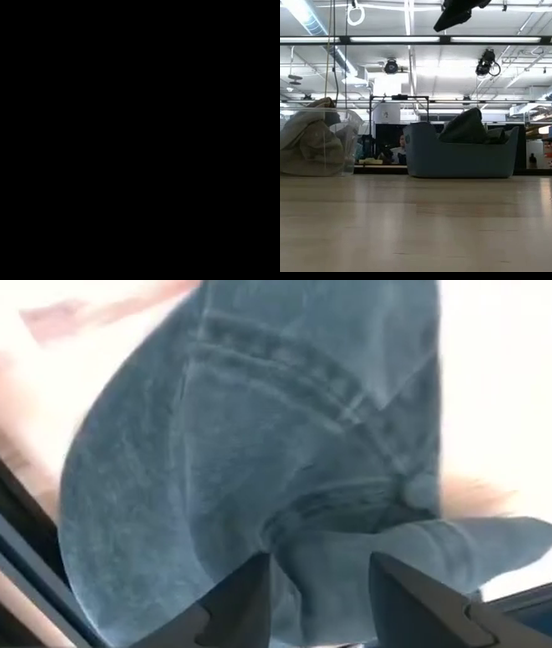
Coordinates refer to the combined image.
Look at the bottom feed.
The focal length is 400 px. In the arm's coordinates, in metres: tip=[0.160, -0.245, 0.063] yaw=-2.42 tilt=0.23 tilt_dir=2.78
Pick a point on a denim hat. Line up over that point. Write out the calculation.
Denim hat: pixel (319, 567)
Spot straight below the gripper: (293, 469)
Offset right in the picture ≈ 0.004 m
Offset up in the picture ≈ -0.021 m
Picture right, in the arm's axes = (cos(yaw), sin(yaw)) = (cos(-2.42), sin(-2.42)) = (-0.751, -0.661)
Picture up, in the arm's axes = (-sin(yaw), cos(yaw)) = (0.661, -0.751)
Move = offset right × picture right + offset up × picture up = 0.004 × (-0.751, -0.661) + (-0.021) × (0.661, -0.751) = (-0.017, 0.013) m
Goal = tip + move = (0.160, -0.245) + (-0.017, 0.013) = (0.143, -0.232) m
Distance to move = √((-0.017)² + 0.013²) = 0.021 m
Already lined up (within 0.02 m)? 0.021 ≥ 0.02, so no
